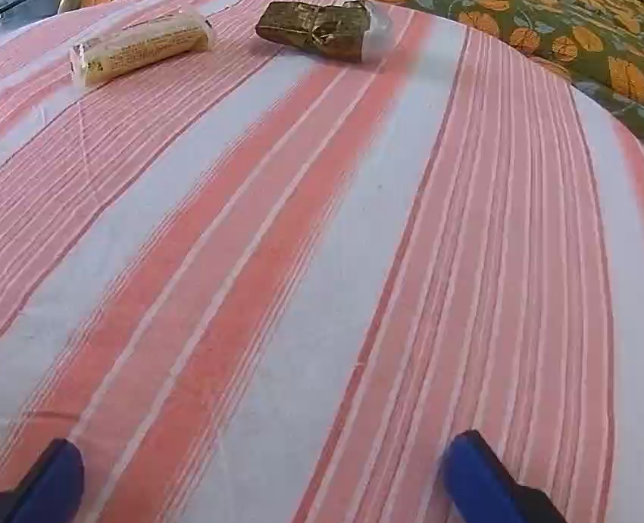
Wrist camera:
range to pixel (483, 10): 37 cm.
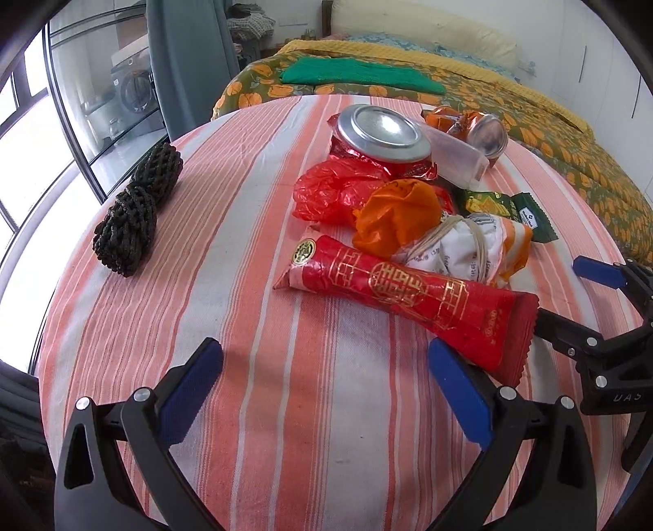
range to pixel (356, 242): 12 cm.
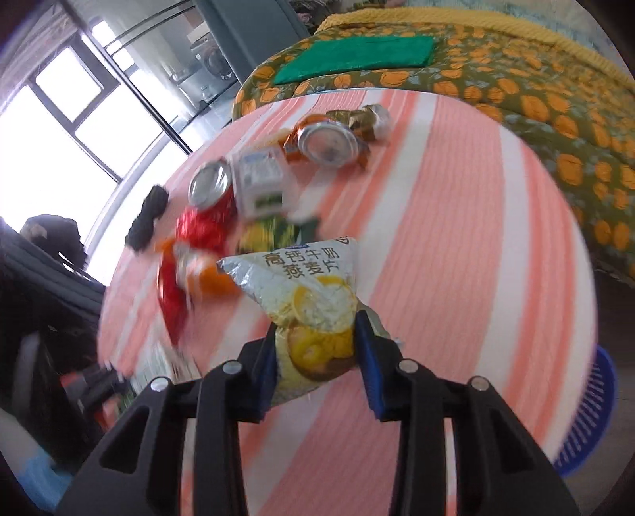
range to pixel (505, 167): 18 cm.
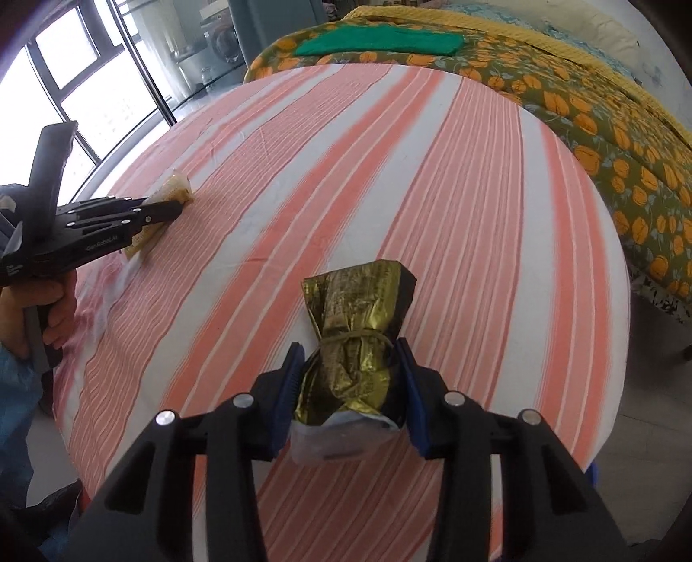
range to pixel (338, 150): 21 cm.
